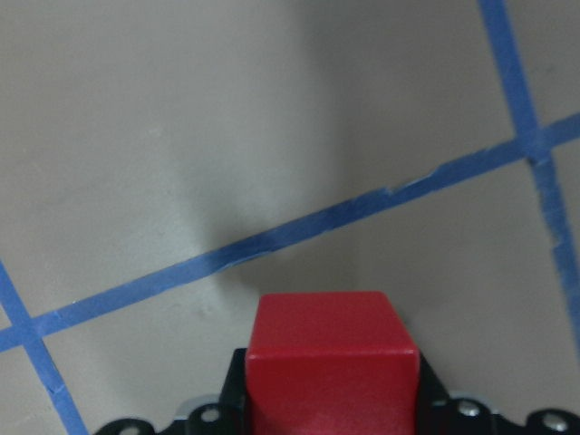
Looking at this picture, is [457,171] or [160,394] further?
[160,394]

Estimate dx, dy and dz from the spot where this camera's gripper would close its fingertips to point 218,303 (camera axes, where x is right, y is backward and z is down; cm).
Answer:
(-4.6, -3.0, -1.9)

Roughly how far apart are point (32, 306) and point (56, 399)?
1.85 inches

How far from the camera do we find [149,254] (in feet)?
0.61

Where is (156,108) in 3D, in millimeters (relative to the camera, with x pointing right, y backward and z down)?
(-57, -175, -46)

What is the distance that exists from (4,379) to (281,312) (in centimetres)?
14.9

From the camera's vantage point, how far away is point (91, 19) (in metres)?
0.17

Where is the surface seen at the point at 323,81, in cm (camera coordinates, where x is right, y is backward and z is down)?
(1.3, -17.2, -5.7)

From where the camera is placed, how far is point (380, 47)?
0.17m

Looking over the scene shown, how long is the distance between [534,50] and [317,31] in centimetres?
8.8

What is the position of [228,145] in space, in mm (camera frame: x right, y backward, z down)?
(-27, -178, -31)

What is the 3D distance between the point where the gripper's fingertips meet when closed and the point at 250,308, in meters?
0.05

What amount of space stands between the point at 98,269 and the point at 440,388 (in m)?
0.15

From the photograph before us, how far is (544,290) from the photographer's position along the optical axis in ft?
0.61

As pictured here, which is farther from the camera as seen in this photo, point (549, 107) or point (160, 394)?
point (160, 394)

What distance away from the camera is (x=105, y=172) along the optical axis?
18.0cm

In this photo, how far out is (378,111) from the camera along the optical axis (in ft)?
0.57

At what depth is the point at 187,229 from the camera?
0.18m

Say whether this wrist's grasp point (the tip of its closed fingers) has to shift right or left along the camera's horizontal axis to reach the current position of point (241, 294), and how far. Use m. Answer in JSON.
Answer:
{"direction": "left", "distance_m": 0.035}

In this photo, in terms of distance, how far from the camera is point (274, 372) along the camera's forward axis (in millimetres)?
120

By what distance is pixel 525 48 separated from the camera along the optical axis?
16.8 centimetres

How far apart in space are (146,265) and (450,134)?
0.14m

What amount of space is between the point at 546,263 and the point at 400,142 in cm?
8.4

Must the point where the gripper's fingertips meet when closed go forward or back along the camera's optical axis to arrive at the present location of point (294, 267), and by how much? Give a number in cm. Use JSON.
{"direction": "forward", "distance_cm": 2.6}
